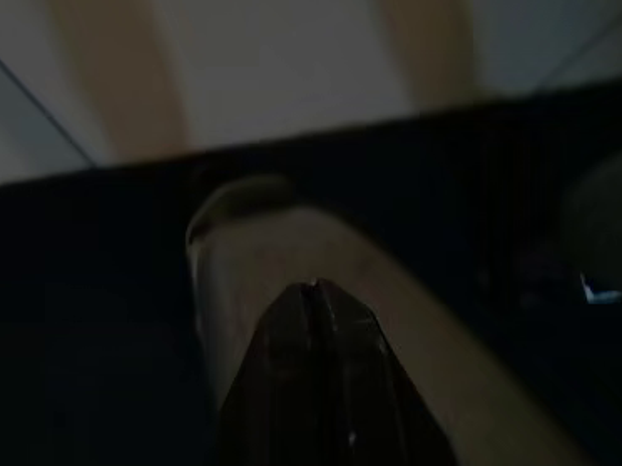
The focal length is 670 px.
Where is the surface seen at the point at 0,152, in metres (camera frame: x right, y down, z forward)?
(-0.278, -0.072, 0.588)

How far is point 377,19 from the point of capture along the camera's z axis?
2.072 feet

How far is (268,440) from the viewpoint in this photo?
7.4cm

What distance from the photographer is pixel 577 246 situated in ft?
1.79

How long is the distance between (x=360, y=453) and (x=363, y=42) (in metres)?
0.59

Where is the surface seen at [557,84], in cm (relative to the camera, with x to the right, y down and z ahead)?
(24.3, -14.7, 68.4)

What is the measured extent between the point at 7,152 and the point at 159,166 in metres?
0.14

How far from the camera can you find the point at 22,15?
0.56 m

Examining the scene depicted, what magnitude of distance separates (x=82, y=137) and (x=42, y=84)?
0.06 meters

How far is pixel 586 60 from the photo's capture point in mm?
690

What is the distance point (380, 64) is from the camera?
0.64 metres

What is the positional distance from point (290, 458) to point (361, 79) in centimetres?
58.6

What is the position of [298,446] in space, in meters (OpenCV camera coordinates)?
(-0.001, 0.023, 0.074)

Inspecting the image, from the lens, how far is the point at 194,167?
0.63 meters

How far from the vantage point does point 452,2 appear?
648mm

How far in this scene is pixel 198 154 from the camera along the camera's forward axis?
630 mm
